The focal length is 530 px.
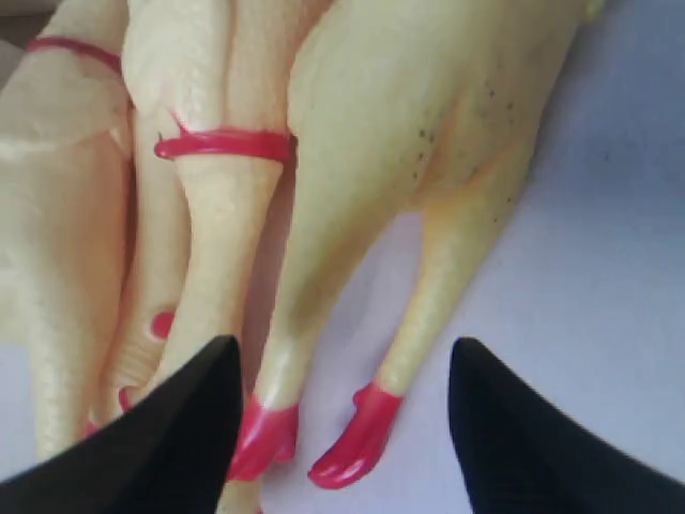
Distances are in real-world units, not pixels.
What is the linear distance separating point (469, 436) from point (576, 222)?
4.18 inches

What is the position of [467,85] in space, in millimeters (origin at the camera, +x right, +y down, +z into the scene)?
(33, -38, 137)

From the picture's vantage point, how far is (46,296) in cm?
18.9

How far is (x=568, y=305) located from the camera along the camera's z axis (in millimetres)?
179

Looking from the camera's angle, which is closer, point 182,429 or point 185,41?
point 182,429

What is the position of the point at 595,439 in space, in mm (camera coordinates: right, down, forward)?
(37, 30, 78)

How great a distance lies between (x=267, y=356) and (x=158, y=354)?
8.6 centimetres

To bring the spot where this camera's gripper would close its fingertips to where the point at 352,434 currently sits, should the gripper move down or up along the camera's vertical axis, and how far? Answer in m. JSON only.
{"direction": "down", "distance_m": 0.034}

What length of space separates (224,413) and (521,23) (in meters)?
0.123

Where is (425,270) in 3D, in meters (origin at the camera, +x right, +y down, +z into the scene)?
(0.029, 0.013, 0.178)

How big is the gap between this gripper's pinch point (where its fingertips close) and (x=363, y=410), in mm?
64

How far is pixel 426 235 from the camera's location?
17.5 cm

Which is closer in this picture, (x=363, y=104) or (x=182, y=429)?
(x=182, y=429)

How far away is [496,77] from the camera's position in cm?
14.2

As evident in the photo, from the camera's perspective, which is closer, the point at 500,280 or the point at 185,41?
the point at 185,41

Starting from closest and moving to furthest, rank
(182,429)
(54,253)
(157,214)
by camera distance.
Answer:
1. (182,429)
2. (54,253)
3. (157,214)

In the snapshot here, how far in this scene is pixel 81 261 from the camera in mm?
197

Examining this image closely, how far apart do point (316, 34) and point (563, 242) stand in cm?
10.8

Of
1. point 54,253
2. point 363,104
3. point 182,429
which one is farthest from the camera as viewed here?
point 54,253

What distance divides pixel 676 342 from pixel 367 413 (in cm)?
10.0

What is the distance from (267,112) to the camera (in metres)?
0.183

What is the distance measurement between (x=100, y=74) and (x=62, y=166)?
44 mm

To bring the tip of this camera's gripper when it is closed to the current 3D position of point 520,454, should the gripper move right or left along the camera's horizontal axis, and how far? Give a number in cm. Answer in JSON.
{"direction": "right", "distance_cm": 2.5}

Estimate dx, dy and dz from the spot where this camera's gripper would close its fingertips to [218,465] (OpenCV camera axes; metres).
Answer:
(-0.025, 0.013, -0.018)

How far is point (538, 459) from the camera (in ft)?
0.235

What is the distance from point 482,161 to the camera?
155 millimetres

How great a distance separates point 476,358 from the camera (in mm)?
104
